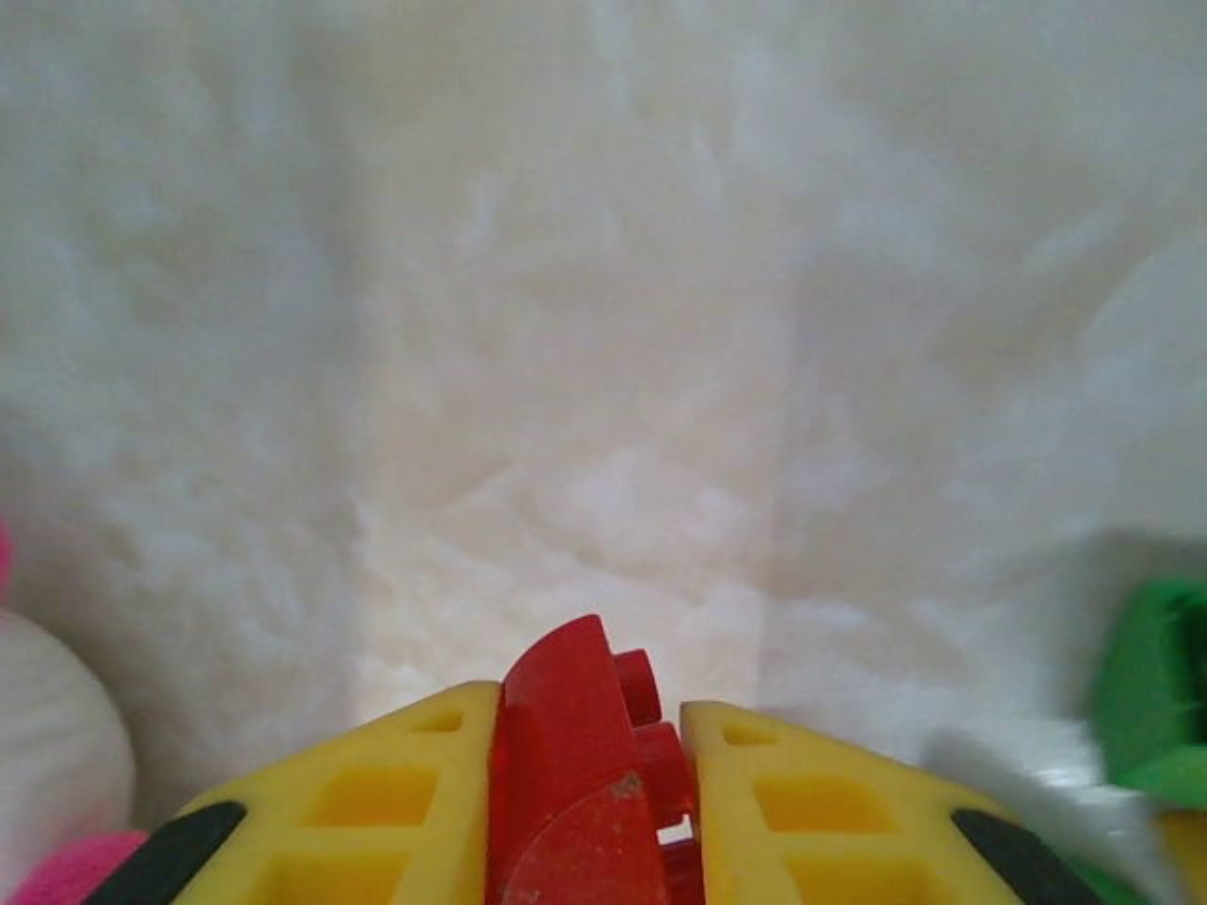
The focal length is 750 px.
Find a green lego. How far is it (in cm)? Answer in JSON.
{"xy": [1151, 696], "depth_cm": 12.9}
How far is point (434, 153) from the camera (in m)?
0.165
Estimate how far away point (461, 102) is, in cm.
16.2
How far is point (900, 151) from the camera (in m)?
0.143
